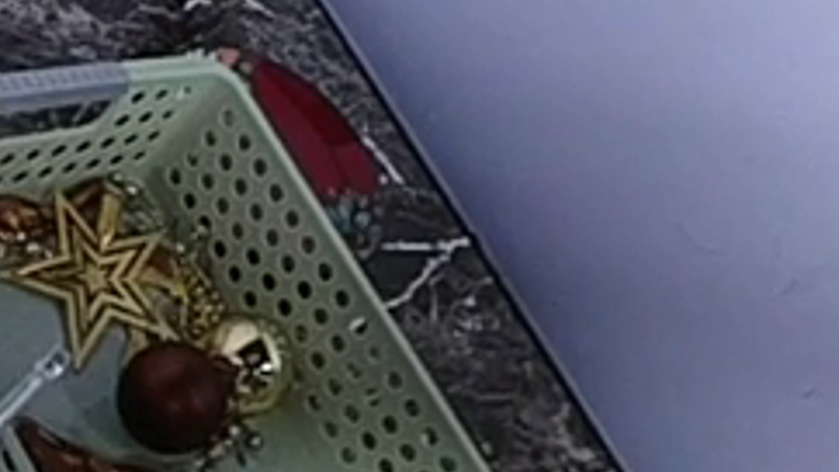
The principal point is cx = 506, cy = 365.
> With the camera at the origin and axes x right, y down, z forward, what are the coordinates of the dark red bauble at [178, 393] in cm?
(-13.6, 1.1, 48.0)
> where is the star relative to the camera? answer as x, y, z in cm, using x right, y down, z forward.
(-19.0, -4.6, 52.5)
